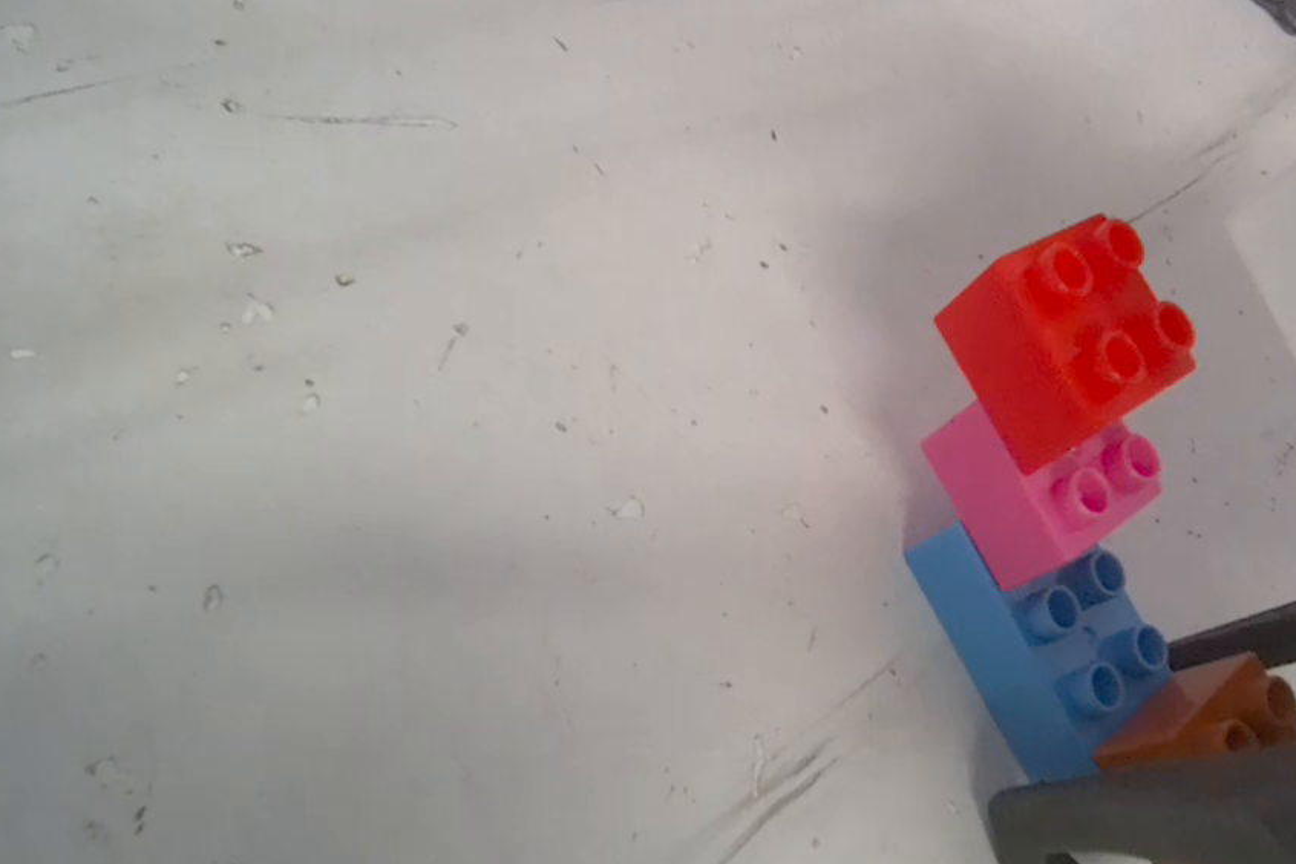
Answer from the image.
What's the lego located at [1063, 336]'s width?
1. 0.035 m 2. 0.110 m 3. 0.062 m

1

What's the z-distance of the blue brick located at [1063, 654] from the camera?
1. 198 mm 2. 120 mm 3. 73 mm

1

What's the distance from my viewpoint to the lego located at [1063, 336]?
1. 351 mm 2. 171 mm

2

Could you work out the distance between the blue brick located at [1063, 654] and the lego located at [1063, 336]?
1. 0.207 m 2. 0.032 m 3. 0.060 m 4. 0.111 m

3

